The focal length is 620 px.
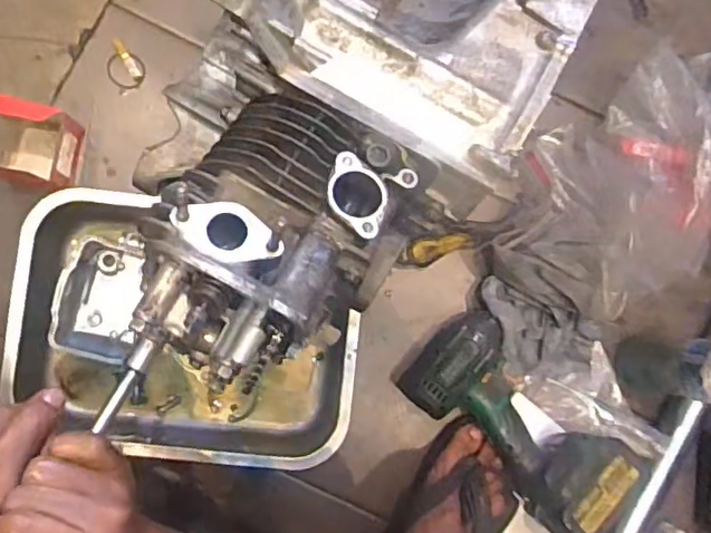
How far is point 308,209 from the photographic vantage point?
1.188 feet

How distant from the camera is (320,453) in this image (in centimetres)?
63.5

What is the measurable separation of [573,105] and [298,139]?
0.523 m

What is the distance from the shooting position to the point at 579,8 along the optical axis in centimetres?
39.3

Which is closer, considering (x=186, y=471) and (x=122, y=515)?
(x=122, y=515)

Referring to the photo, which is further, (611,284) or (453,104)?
(611,284)

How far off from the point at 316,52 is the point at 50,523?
301mm

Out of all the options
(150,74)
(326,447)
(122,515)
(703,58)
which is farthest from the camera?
(703,58)

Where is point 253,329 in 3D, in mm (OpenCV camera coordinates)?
(-54, 33, 329)

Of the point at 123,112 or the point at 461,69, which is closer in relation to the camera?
the point at 461,69

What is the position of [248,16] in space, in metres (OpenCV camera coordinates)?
(-0.060, -0.141, 0.348)

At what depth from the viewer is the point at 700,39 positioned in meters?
0.833

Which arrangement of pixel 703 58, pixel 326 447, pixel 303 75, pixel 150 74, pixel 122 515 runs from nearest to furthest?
pixel 122 515, pixel 303 75, pixel 326 447, pixel 150 74, pixel 703 58

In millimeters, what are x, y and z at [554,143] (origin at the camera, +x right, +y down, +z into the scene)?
(234, -146, 752)

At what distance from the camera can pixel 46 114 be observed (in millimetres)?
628

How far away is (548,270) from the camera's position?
685 millimetres

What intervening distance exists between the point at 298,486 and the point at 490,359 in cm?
26.2

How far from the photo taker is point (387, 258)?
49.9 cm

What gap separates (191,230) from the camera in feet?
1.078

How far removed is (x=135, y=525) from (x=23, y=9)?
604mm

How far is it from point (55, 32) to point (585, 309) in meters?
0.673

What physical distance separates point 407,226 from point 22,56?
20.11 inches

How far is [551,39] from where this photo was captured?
38.8 centimetres
